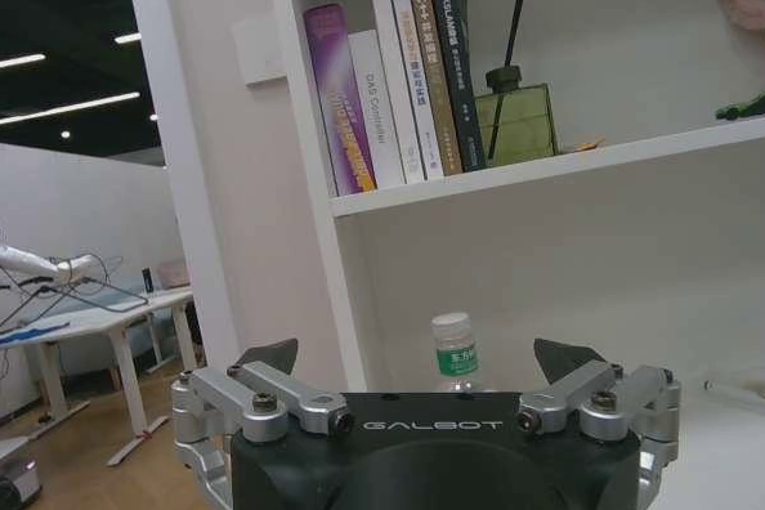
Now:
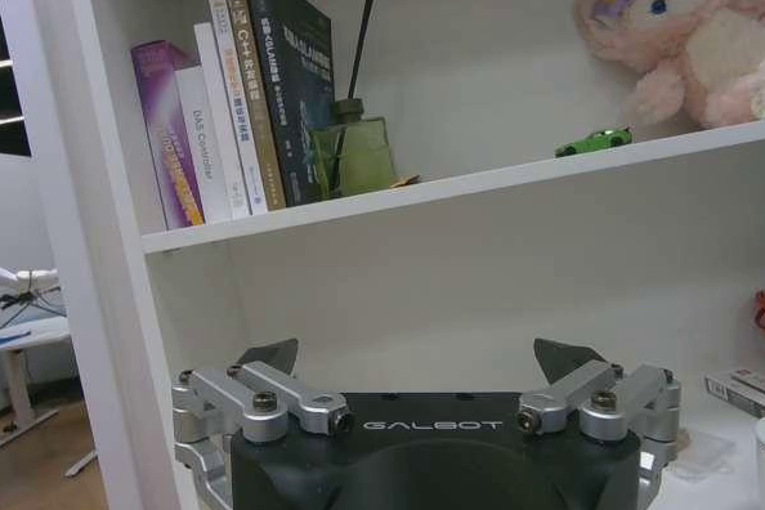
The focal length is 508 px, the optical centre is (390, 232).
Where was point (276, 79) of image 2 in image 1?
[454, 42]
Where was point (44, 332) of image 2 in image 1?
[82, 324]
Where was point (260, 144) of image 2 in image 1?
[437, 108]
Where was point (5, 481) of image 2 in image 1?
[47, 470]
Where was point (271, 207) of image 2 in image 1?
[447, 173]
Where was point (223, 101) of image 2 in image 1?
[399, 64]
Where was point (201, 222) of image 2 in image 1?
[373, 187]
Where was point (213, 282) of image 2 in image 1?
[358, 254]
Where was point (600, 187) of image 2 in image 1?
[737, 160]
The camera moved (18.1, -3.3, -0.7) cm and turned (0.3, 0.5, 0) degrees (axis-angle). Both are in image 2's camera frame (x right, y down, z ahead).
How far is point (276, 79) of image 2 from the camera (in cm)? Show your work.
Match in image 1: (454, 42)
Lens distortion: small
Corrected for the turn = (454, 42) rotated by (-0.3, -0.5, 0) degrees = (449, 45)
Parallax in x = 449 − 276 = 173 px
Pixels from centre = 449 − 390 = 59 px
Depth = (focal length × move right − pixels from centre × move ahead) ÷ parallax = (508 × 18.1 − 59 × (-0.7)) ÷ 173 = (9194.8 − (-41.3)) ÷ 173 = 9236.1 ÷ 173 = 53.4 cm
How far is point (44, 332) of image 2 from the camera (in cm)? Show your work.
Match in image 1: (82, 324)
Lens distortion: small
Corrected for the turn = (82, 324) rotated by (-0.3, -0.5, 0) degrees = (76, 327)
Parallax in x = 76 − 44 = 32 px
Pixels from centre = 76 − 390 = -314 px
Depth = (focal length × move right − pixels from centre × move ahead) ÷ parallax = (508 × 18.1 − (-314) × (-0.7)) ÷ 32 = (9194.8 − 219.8) ÷ 32 = 8975 ÷ 32 = 280.5 cm
